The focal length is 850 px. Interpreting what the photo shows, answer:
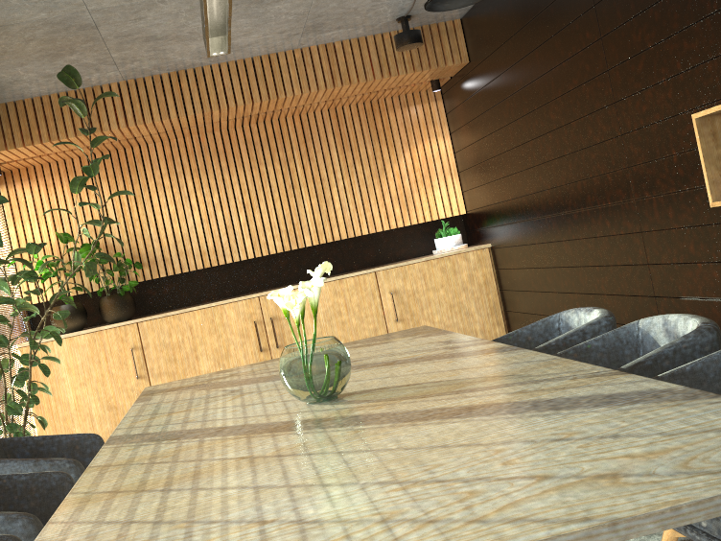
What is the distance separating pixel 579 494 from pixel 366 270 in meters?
7.09

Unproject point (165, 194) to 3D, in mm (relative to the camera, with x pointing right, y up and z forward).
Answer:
(-2135, 835, 9196)

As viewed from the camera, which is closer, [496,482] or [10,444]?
[496,482]

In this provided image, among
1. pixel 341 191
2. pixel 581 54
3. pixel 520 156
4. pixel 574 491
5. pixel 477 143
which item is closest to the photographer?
pixel 574 491

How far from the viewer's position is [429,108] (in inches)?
373

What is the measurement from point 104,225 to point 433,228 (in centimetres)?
438

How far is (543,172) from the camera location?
7187mm

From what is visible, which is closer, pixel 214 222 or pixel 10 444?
pixel 10 444

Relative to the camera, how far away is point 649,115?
17.6 feet

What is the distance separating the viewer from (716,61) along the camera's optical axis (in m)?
4.61

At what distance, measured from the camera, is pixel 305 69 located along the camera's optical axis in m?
8.21

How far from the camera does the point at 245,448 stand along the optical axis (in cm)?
279

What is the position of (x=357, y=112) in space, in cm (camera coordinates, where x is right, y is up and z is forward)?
(-4, 173, 934)

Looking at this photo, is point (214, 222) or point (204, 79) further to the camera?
point (214, 222)

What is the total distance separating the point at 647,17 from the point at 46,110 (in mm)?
5277

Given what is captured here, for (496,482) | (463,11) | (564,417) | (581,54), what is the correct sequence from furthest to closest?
(463,11)
(581,54)
(564,417)
(496,482)

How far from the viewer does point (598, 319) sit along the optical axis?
427 cm

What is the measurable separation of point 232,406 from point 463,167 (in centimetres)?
604

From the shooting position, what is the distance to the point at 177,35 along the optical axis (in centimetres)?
680

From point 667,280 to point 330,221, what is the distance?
4.42 metres

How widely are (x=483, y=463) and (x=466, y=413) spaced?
0.59 m

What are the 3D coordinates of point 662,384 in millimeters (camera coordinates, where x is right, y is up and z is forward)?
(874, -330, 2526)

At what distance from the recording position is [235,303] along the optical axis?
8.51 meters
